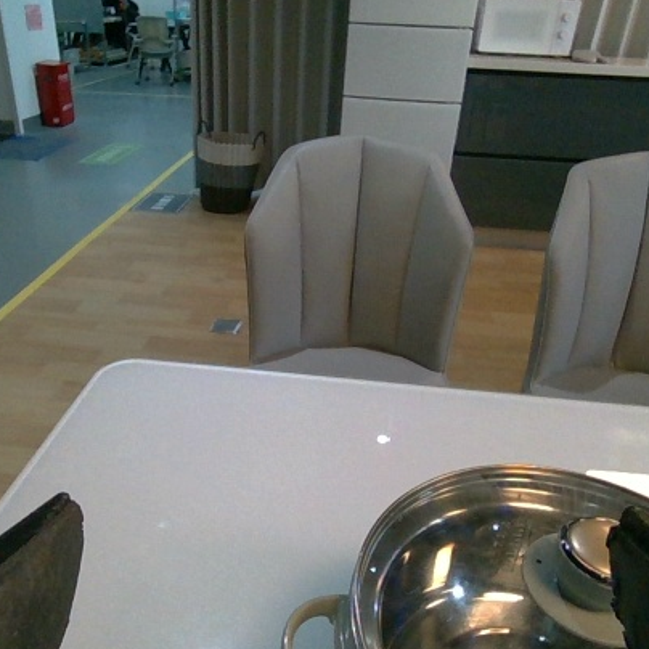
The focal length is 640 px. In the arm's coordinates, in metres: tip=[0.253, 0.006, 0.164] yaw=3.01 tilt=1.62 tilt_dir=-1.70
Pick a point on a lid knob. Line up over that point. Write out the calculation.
Lid knob: at (591, 548)
Spot straight below the gripper: below the picture
Offset right in the picture ≈ 0.147 m
Offset up in the picture ≈ 0.162 m
Picture right, in the arm's axes = (cos(yaw), sin(yaw)) = (cos(3.01), sin(3.01)) = (-0.991, 0.131)
Picture up, in the arm's axes = (-sin(yaw), cos(yaw)) = (-0.131, -0.991)
Move = offset right * picture right + offset up * picture up = 0.147 * (-0.991, 0.131) + 0.162 * (-0.131, -0.991) = (-0.167, -0.141) m
Goal = tip + move = (0.253, 0.006) + (-0.167, -0.141) = (0.086, -0.135) m
Distance to move = sqrt((-0.167)^2 + (-0.141)^2) = 0.219 m
Lined up already (within 0.02 m)? 0.219 >= 0.02, so no
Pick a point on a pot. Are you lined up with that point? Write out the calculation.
Pot: at (463, 648)
Spot straight below the gripper: below the picture
Offset right in the picture ≈ 0.122 m
Offset up in the picture ≈ 0.222 m
Picture right, in the arm's axes = (cos(yaw), sin(yaw)) = (cos(3.01), sin(3.01)) = (-0.991, 0.131)
Picture up, in the arm's axes = (-sin(yaw), cos(yaw)) = (-0.131, -0.991)
Move = offset right * picture right + offset up * picture up = 0.122 * (-0.991, 0.131) + 0.222 * (-0.131, -0.991) = (-0.150, -0.204) m
Goal = tip + move = (0.253, 0.006) + (-0.150, -0.204) = (0.103, -0.198) m
Distance to move = sqrt((-0.150)^2 + (-0.204)^2) = 0.253 m
Lined up (within 0.02 m)? 0.253 >= 0.02, so no
